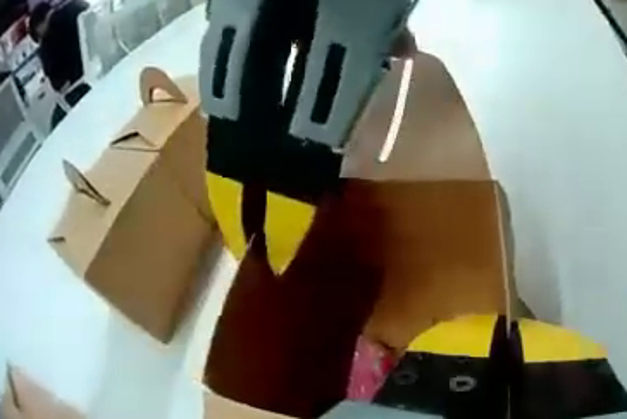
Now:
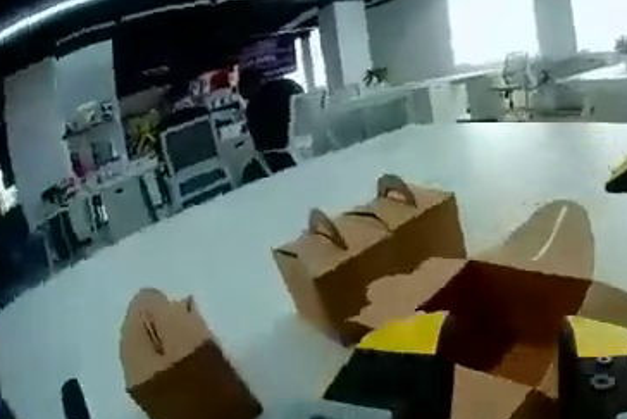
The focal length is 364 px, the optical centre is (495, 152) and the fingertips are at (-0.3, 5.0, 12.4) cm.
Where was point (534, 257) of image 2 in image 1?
[382, 156]
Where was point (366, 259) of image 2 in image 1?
[146, 211]
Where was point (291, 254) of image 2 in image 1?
[61, 239]
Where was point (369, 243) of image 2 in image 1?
[135, 182]
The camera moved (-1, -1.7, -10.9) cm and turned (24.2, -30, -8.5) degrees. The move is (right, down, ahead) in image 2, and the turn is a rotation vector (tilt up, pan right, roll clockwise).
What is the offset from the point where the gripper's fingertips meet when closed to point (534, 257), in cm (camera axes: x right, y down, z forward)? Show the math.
Match in image 1: (382, 156)
Lens distortion: too large to triangulate
Depth by eye: about 25.8 cm
Right of the camera: about 2.9 cm
Down from the camera: about 7.7 cm
From the fingertips = (right, down, depth) - fingertips = (2.9, 7.7, 25.8) - (-0.3, 5.0, 12.4) = (3.2, 2.7, 13.4) cm
Would the fingertips close on that exact spot? no
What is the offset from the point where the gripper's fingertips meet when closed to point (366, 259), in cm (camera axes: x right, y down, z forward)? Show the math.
Match in image 1: (146, 211)
Lens distortion: too large to triangulate
Depth by eye: about 31.3 cm
Right of the camera: about -12.1 cm
Down from the camera: about 9.9 cm
From the fingertips = (right, down, depth) - fingertips = (-12.1, 9.9, 31.3) - (-0.3, 5.0, 12.4) = (-11.8, 4.9, 18.9) cm
Would the fingertips close on that exact spot? no
